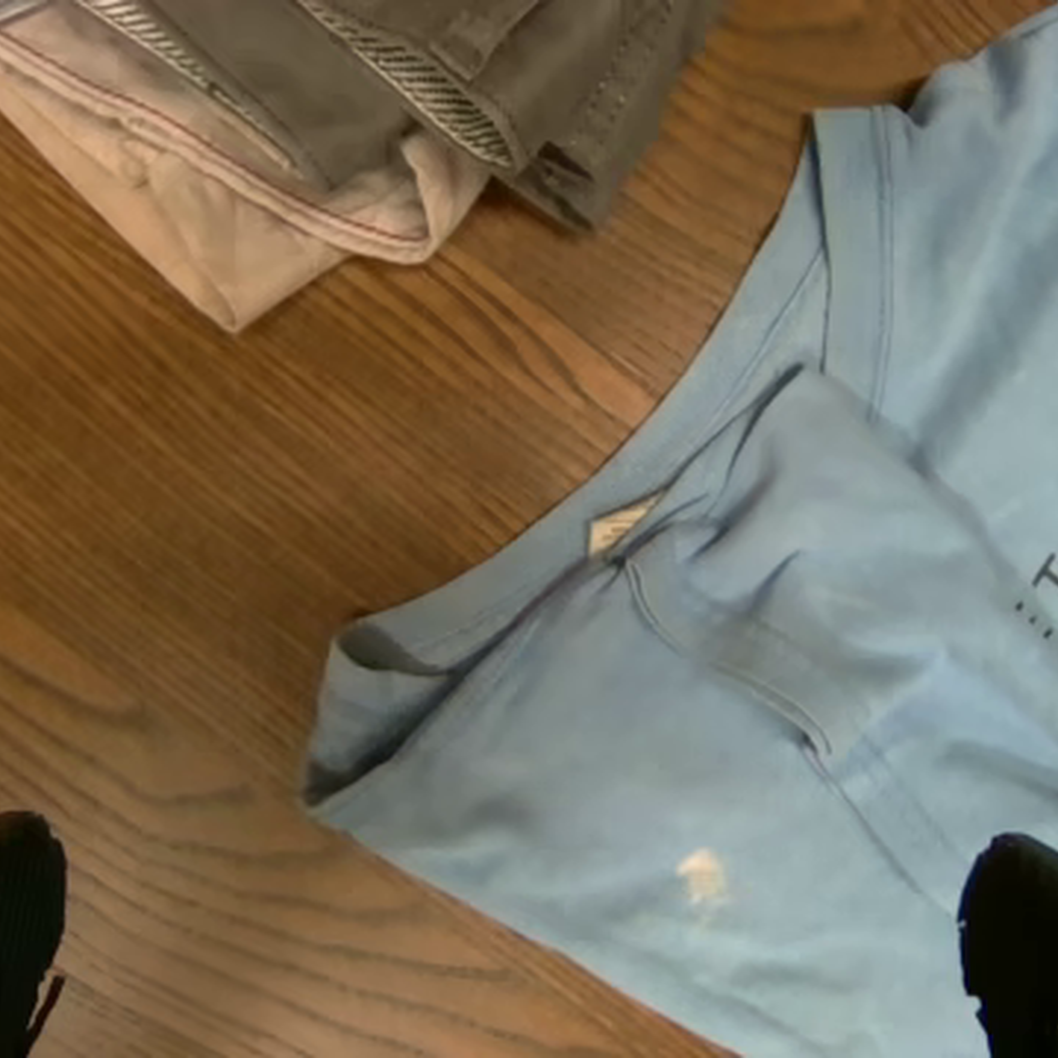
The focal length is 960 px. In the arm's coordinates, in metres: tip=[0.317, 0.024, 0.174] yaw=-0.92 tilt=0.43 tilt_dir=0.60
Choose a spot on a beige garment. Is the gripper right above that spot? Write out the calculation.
Beige garment: pixel (180, 174)
Going straight down, the gripper lands at: (500, 629)
Gap right in the picture ≈ -0.085 m
Gap up in the picture ≈ 0.121 m
Picture right, in the arm's axes = (cos(yaw), sin(yaw)) = (cos(-0.92), sin(-0.92)) = (0.606, -0.796)
Picture up, in the arm's axes = (-sin(yaw), cos(yaw)) = (0.796, 0.606)
Move = gap right * picture right + gap up * picture up = -0.085 * (0.606, -0.796) + 0.121 * (0.796, 0.606) = (0.045, 0.141) m
New position = tip + move = (0.317, 0.024) + (0.045, 0.141) = (0.362, 0.165) m
Length of the move = sqrt(0.045^2 + 0.141^2) = 0.148 m
Lined up (within 0.02 m)? 0.148 >= 0.02, so no
